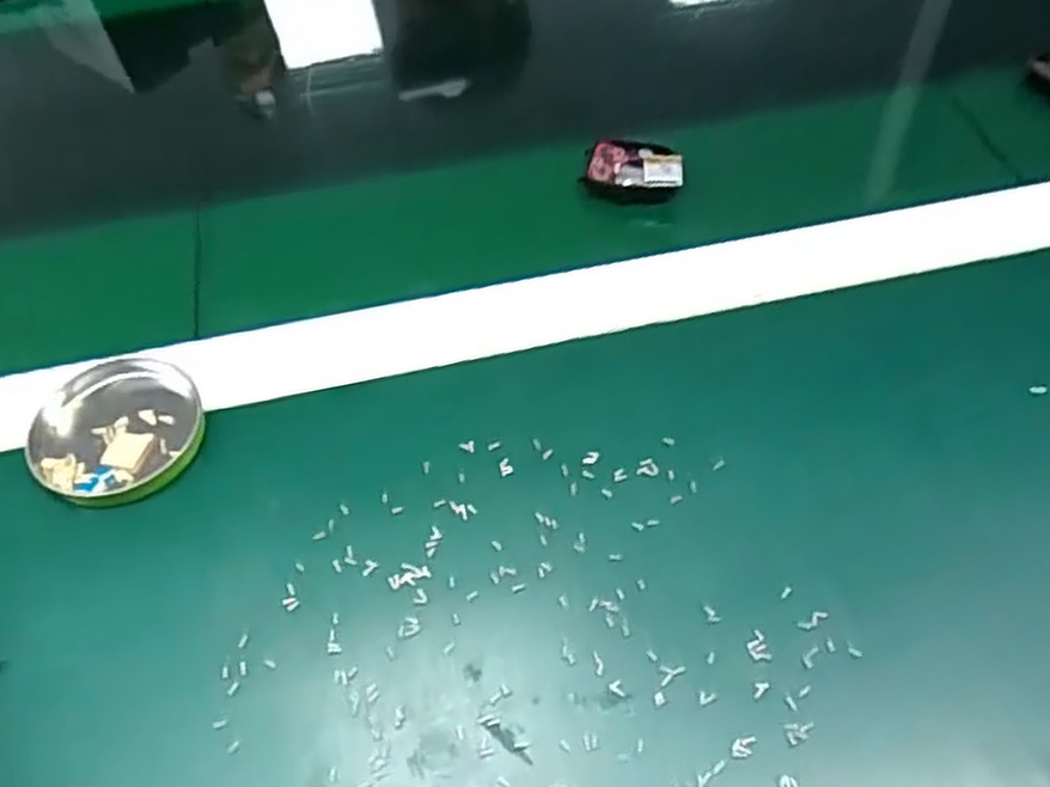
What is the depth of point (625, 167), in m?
0.450
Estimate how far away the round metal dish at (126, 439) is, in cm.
35.8
